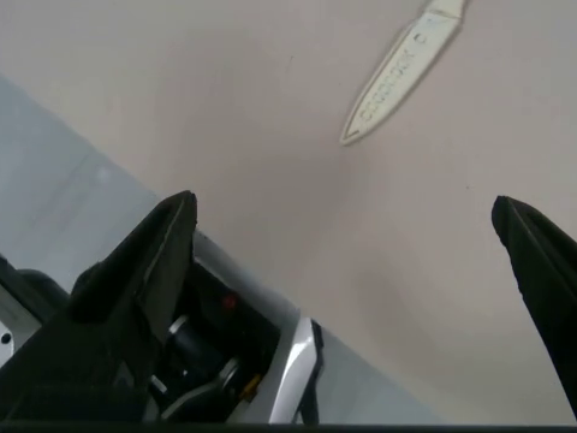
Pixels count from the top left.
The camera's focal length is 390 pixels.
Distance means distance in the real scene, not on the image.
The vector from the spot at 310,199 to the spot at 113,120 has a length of 15.4cm.
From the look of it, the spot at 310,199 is 25.2cm from the camera.
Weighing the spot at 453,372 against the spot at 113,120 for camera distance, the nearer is the spot at 453,372.
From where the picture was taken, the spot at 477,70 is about 24.2cm away.
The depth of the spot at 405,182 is 24.1cm.
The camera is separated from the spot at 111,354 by 7.3cm.
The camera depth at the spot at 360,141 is 25.1cm.
